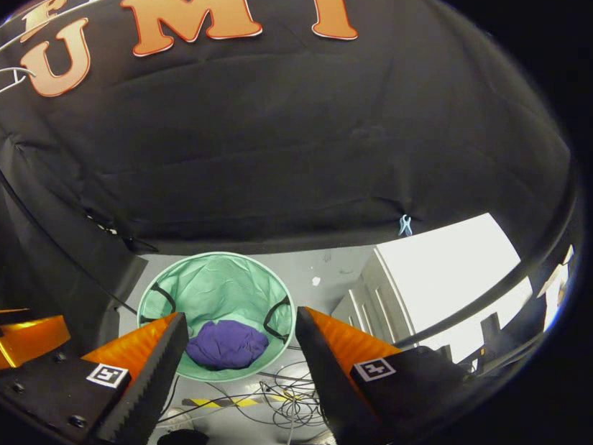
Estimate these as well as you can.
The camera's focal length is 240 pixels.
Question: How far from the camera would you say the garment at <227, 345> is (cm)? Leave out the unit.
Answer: 66.2

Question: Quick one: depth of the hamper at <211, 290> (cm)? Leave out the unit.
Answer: 70.9

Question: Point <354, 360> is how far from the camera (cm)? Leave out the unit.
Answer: 8.8

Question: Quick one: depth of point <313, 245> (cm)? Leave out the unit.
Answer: 143.7

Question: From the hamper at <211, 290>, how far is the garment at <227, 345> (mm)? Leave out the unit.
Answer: 236

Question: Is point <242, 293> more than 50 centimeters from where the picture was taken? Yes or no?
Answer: Yes

